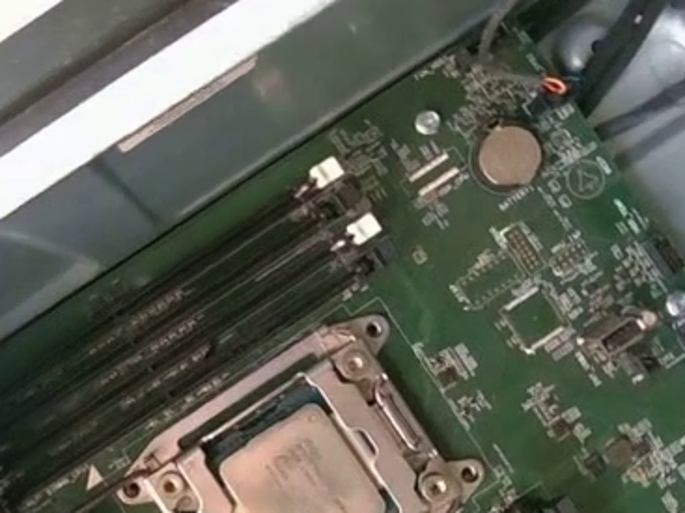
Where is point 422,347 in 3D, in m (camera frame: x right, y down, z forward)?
(0.025, 0.030, 0.245)

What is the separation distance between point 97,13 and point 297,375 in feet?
0.522

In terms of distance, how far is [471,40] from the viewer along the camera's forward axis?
0.832 ft

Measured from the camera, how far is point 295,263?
0.778 feet

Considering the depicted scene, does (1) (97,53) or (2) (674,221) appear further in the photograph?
(2) (674,221)

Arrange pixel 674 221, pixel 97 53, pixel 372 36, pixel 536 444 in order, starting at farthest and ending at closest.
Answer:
pixel 674 221
pixel 536 444
pixel 372 36
pixel 97 53

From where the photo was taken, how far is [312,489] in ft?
0.750

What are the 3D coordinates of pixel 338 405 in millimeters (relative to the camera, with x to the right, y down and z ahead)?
(-1, 47, 232)

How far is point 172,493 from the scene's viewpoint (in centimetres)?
22.5

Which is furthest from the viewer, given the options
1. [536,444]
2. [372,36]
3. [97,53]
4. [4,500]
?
[536,444]

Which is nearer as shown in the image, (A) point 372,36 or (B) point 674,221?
(A) point 372,36

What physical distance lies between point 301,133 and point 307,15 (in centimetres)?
14.2

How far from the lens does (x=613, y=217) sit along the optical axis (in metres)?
0.256

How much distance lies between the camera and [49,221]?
0.483ft

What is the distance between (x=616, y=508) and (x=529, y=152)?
0.390ft

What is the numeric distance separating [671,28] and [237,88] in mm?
196

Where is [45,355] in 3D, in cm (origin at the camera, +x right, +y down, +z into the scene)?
(-9.6, 3.2, 22.8)

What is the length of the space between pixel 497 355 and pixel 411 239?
4.7 centimetres

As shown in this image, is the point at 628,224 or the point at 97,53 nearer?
the point at 97,53

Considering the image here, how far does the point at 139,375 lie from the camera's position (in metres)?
0.229

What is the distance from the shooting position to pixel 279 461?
0.747 feet

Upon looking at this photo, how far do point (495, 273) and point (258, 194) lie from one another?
0.081 m

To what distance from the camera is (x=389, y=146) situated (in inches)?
9.75
